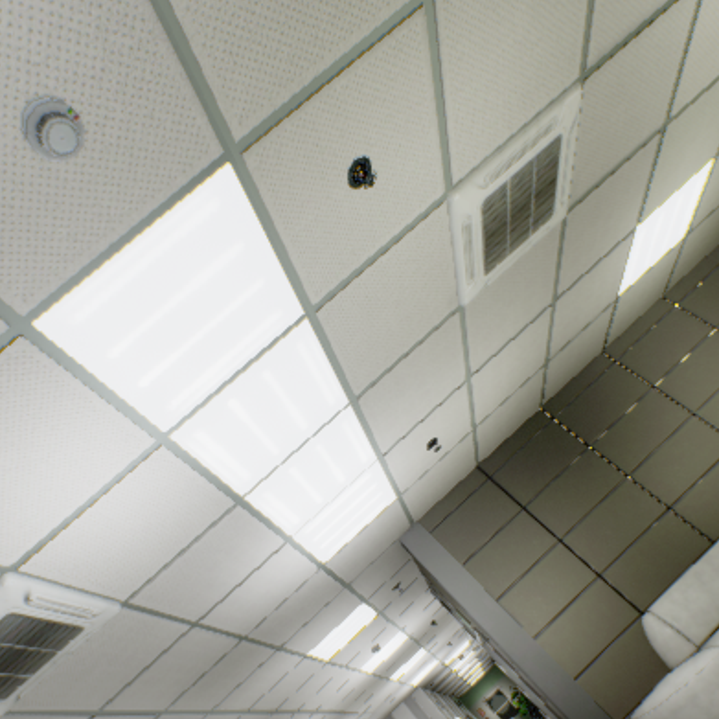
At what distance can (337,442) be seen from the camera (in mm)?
4160

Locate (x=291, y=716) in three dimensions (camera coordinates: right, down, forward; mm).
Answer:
(-1045, 5463, 8254)

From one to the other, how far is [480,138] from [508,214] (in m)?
0.63

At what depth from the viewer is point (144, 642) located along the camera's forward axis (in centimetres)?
400

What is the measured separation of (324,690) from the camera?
8605mm

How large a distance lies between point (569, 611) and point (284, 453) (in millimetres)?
3709

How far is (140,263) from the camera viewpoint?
2.31 m

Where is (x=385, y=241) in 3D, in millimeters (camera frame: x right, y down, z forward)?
(126, -592, 3234)

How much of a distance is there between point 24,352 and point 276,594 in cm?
367

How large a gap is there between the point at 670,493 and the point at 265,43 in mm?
5789

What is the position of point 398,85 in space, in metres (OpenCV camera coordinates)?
(0.15, -1.13, 2.70)

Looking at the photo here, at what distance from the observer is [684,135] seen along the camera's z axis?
495 cm

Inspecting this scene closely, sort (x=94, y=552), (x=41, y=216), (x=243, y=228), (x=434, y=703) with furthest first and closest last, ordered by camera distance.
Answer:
(x=434, y=703), (x=94, y=552), (x=243, y=228), (x=41, y=216)

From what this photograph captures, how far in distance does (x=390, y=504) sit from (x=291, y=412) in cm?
244

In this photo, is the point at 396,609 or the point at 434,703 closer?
the point at 396,609

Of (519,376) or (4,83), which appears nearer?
(4,83)

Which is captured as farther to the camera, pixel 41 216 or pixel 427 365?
pixel 427 365

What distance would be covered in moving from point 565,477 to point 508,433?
768 mm

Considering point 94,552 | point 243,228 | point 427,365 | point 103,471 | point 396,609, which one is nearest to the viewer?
point 243,228

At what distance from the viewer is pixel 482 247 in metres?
3.81

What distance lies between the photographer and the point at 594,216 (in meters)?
4.75

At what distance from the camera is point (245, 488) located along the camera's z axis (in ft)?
12.2

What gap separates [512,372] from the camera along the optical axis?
18.3 ft
